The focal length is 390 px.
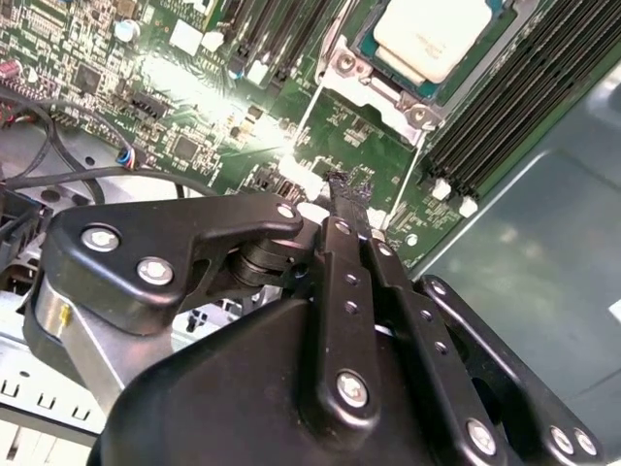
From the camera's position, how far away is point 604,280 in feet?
0.48

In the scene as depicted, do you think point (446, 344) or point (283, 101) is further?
point (283, 101)

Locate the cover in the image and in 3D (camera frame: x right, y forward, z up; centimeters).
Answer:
(380, 96), at (3.6, 19.3, 6.7)

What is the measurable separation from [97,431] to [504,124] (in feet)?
0.94

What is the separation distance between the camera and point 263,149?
0.22 meters

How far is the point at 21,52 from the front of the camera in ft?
0.63

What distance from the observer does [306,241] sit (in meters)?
0.12

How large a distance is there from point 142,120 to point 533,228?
0.693 feet

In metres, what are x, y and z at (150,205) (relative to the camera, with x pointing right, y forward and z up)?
(-0.036, 0.087, 0.006)

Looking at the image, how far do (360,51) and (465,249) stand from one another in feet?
0.41

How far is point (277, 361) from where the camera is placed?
0.227ft

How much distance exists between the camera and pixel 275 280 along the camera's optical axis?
11.4 centimetres

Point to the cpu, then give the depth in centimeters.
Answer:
(433, 34), 17.7 centimeters

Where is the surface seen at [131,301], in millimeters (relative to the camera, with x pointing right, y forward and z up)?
(-30, 65, -12)

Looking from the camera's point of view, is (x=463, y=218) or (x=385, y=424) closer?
(x=385, y=424)

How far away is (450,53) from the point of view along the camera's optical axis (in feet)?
0.59

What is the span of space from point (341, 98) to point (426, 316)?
0.14m

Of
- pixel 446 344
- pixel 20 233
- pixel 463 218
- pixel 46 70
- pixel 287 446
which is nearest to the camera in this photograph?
pixel 287 446

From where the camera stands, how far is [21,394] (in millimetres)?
205
